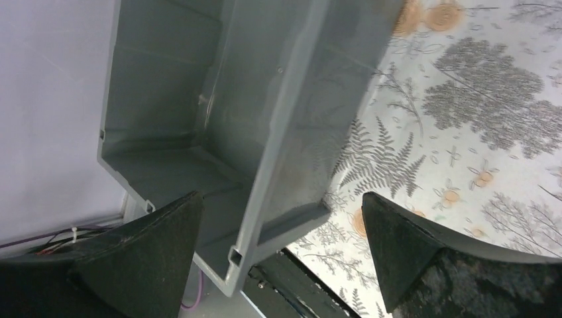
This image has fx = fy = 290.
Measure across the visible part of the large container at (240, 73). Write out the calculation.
Actual size: about 30.3 cm
Opposite edges: (102, 120), (339, 151)
Size in the image = sqrt((339 - 102)^2 + (151 - 120)^2) = 239 px
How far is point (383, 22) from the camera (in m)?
0.285
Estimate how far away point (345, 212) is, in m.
0.370
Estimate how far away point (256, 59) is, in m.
0.433
